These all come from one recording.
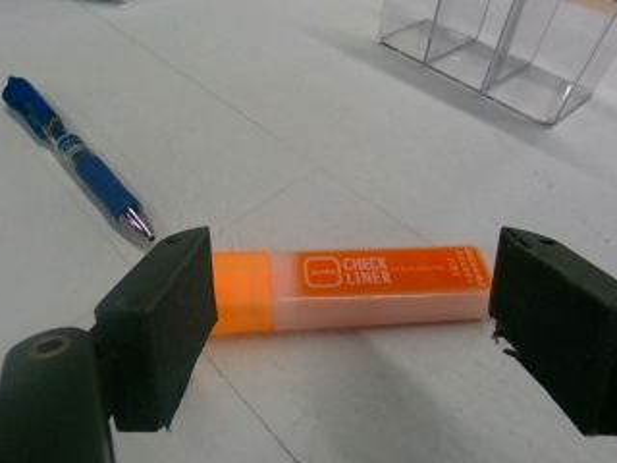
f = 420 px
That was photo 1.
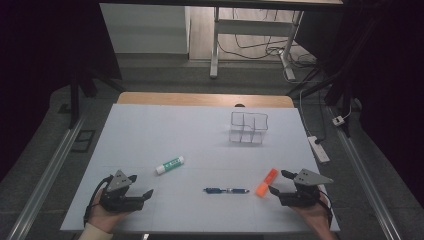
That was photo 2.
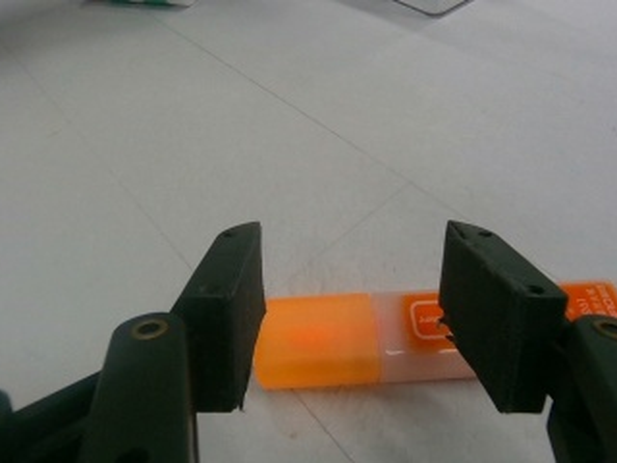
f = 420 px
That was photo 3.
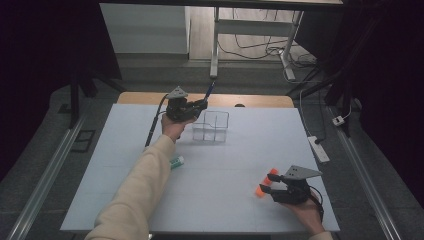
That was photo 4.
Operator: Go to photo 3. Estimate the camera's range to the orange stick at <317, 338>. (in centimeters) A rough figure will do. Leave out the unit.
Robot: 12
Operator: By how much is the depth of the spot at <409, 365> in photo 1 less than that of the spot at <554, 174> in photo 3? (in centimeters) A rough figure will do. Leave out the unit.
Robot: 4
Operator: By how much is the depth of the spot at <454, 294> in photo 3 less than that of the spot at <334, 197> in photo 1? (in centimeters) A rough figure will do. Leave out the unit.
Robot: 9
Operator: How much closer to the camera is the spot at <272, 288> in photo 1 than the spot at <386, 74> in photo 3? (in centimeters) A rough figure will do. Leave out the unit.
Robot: 9
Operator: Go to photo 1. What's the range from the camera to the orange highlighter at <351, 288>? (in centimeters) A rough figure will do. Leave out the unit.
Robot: 14
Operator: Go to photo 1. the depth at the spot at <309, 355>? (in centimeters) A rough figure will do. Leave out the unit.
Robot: 14
